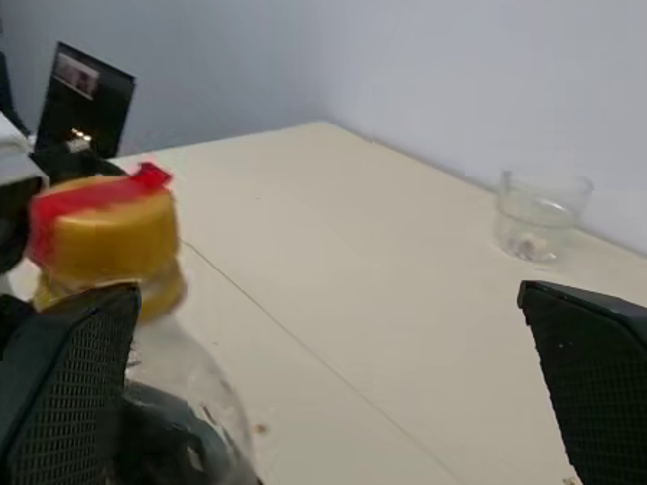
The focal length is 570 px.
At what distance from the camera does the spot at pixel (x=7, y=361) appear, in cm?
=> Maybe 6.7 cm.
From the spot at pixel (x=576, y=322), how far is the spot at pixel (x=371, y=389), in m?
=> Around 0.332 m, point to point.
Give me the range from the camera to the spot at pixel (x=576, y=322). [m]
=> It's roughly 0.088 m from the lens.
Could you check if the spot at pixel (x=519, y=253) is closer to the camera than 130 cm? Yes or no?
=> Yes
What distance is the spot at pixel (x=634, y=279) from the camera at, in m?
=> 0.604 m from the camera.
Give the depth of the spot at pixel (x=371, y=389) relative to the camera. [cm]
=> Close to 40.8 cm.
